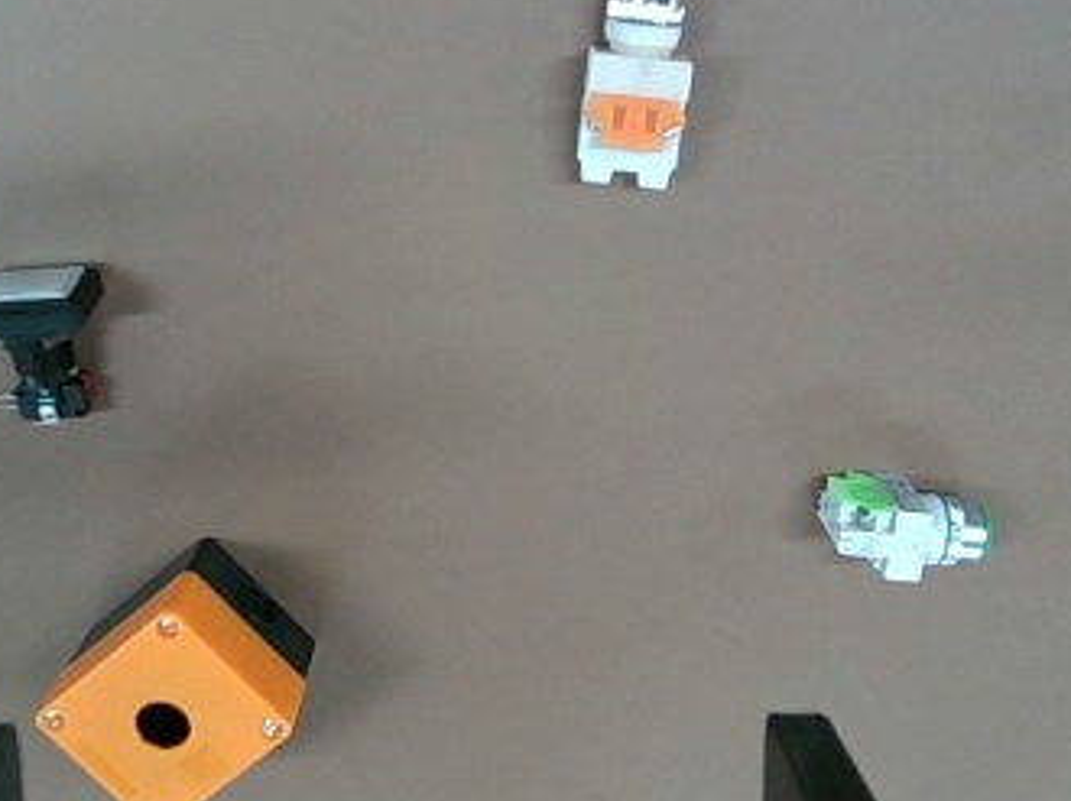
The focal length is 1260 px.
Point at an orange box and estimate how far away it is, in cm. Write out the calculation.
Location: (173, 685)
Opposite edges: (92, 776), (276, 603)
Span in the image = sqrt((276 - 92)^2 + (776 - 603)^2) = 253 px
True span: about 9.7 cm
Distance from the camera = focal length * true span / span in the image = 1260 * 9.7 / 253 = 48.3 cm
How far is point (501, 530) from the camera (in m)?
0.533
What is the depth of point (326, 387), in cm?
51.7
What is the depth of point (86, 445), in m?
0.526
